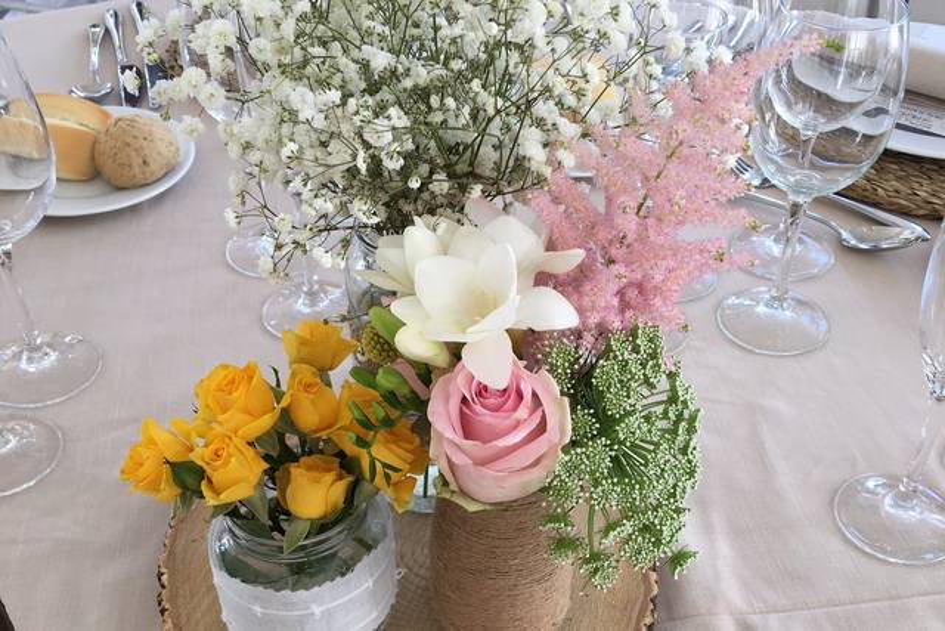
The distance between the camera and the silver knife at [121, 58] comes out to 1.42 m.
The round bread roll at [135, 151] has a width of 0.07 m.
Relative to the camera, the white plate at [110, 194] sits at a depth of 1.25 m.
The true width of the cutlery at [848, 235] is 0.04 m.
